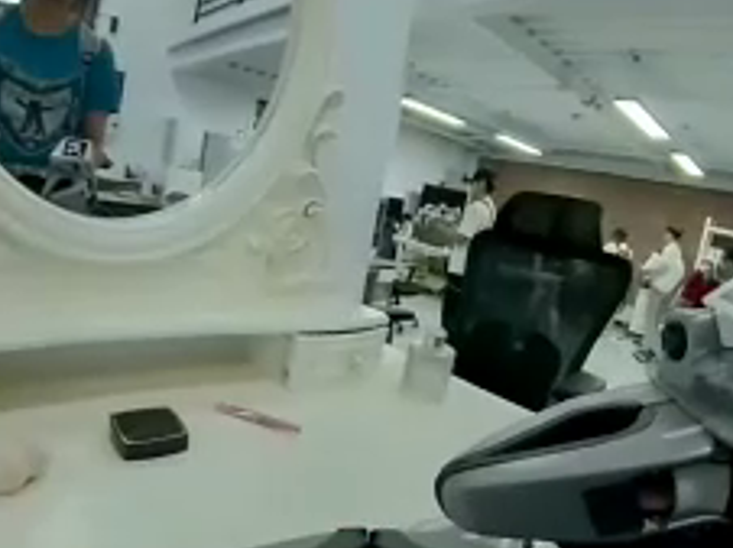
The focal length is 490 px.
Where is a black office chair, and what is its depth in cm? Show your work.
Position in the image: (527, 296)
Edge pixels: (469, 260), (605, 328)
Size in pixels = sqrt((605 - 469)**2 + (328 - 260)**2) = 152 px
Actual size ~ 46.4 cm
Depth = focal length * actual size / size in pixels = 490 * 46.4 / 152 = 149.6 cm
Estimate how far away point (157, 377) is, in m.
0.59
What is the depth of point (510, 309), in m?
1.44
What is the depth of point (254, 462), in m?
0.45
